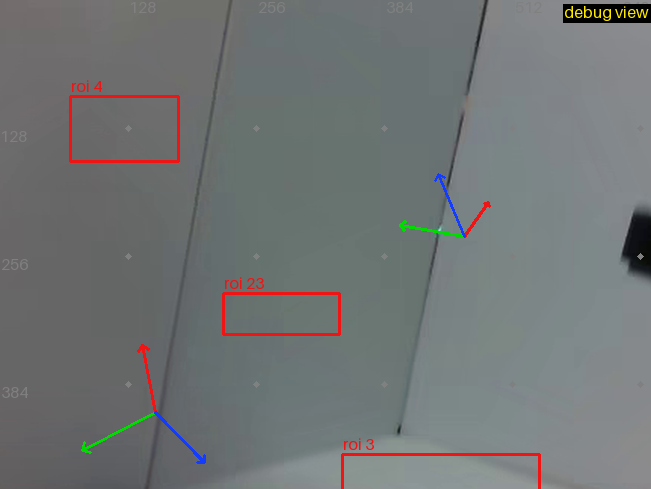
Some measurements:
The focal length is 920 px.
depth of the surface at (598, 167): 91.7 cm
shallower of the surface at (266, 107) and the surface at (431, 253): the surface at (266, 107)
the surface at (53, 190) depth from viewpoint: 51.8 cm
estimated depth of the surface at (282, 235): 73.3 cm
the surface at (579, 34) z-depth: 93.5 cm
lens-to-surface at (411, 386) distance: 99.8 cm
